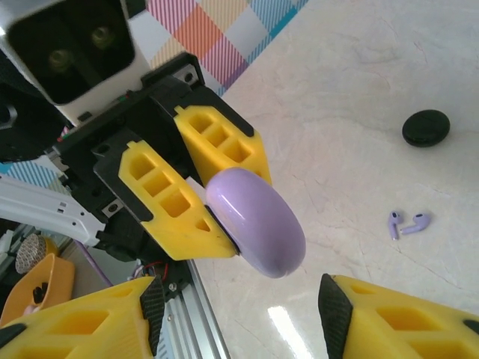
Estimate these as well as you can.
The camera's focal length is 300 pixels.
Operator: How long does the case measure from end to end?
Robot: Roughly 1.8 inches at its longest.
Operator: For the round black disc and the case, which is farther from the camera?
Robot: The round black disc is further away.
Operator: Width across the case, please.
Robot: Roughly 1.0 inches.
